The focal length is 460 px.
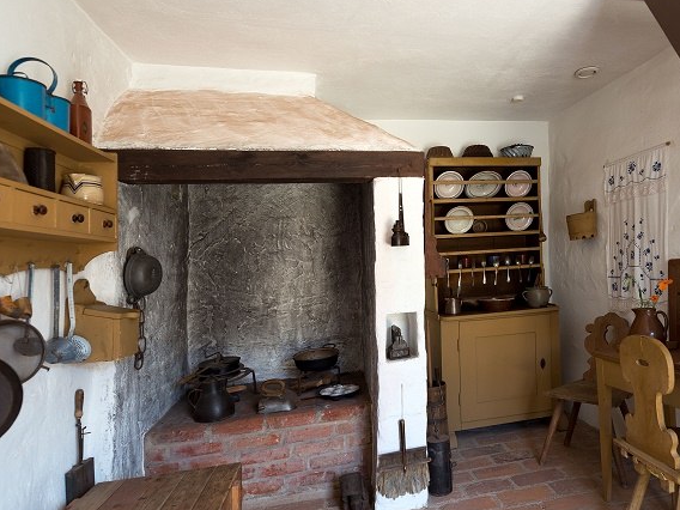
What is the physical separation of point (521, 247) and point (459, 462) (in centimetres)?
193

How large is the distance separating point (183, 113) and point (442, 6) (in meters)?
1.48

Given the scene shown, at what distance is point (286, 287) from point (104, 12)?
84.9 inches

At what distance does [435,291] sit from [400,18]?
2.22 meters

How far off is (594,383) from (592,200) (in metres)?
1.40

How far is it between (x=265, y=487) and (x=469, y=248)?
2.42m

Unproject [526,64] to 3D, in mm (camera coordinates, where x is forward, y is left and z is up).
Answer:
(2741, -1198, 1224)

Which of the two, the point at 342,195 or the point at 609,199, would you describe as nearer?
the point at 609,199

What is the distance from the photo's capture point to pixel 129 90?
2.89m

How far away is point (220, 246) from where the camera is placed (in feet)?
12.7

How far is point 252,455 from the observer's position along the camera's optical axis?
9.74 feet

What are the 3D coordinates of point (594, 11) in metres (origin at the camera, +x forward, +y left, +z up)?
(2.07, -1.28, 1.22)

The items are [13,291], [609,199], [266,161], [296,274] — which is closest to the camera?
[13,291]

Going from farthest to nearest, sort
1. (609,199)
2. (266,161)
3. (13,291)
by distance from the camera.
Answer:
(609,199) → (266,161) → (13,291)

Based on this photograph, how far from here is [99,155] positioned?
2141 millimetres

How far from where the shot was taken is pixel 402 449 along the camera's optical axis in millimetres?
2735

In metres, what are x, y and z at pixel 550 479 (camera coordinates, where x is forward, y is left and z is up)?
(2.77, -1.35, -1.43)

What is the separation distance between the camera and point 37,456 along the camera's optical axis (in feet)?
6.65

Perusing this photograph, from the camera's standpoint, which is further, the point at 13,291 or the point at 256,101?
the point at 256,101

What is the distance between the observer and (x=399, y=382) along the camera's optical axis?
9.05ft

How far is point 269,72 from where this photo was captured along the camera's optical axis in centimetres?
294

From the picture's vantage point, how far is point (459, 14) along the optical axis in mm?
2181

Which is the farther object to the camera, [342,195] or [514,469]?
[342,195]
